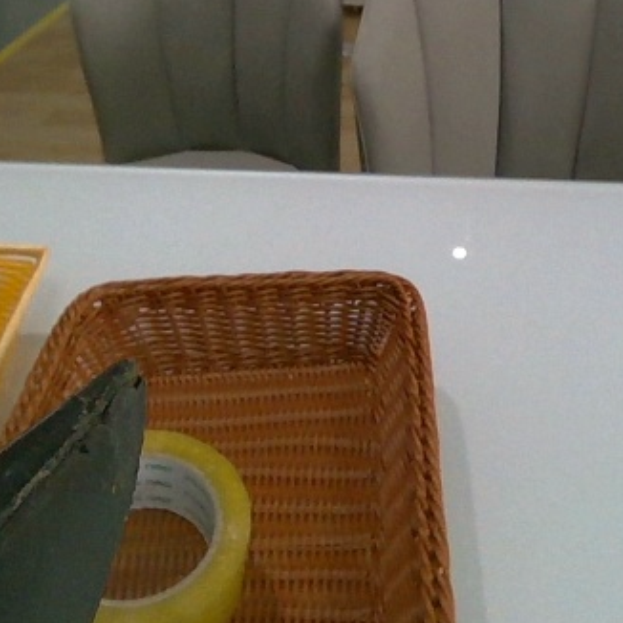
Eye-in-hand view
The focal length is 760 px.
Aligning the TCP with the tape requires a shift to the left.
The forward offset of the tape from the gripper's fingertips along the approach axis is 211mm.
